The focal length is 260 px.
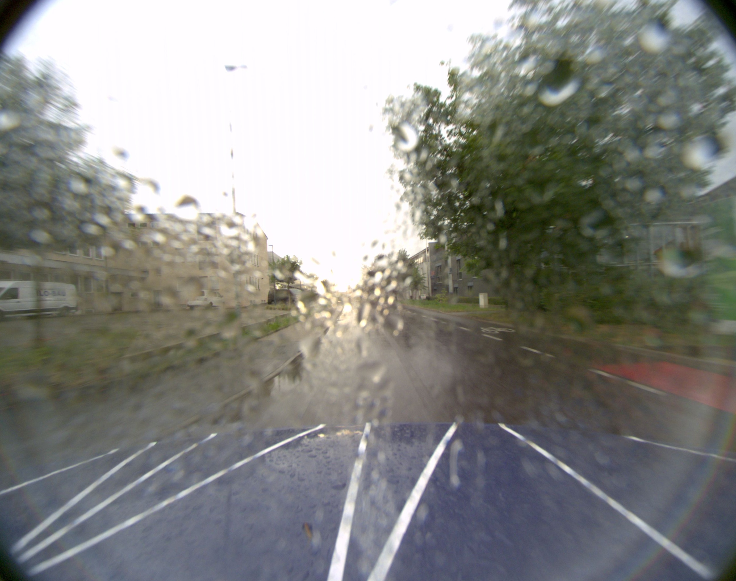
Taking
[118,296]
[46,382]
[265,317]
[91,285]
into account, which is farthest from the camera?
[118,296]

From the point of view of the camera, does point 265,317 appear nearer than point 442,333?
No

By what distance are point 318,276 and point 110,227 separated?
3396 centimetres

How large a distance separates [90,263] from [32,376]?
30818mm

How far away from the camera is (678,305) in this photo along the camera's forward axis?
7.02 metres

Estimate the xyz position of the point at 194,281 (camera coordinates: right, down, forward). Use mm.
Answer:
(-20619, -1369, 30510)

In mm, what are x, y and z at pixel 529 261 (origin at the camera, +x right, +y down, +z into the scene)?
(8400, -1697, 13599)

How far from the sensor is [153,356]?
18.0ft

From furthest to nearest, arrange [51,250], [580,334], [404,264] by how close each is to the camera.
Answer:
[404,264]
[580,334]
[51,250]

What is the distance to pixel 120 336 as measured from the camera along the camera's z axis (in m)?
7.15

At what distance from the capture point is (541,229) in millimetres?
10187

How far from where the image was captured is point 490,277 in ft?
85.0

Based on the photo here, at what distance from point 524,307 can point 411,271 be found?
93.1ft

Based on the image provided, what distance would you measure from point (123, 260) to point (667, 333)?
42.1 meters

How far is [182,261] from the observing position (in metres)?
30.4

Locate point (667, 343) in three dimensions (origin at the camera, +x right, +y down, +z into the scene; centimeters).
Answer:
(628, 105, 545)

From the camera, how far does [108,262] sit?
27.1 metres

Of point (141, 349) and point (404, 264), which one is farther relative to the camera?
point (404, 264)

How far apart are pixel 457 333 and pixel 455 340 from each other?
1.11m

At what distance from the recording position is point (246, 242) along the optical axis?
1288 inches

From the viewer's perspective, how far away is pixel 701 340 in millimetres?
5852

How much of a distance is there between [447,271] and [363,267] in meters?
36.0

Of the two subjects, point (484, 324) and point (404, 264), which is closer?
point (484, 324)
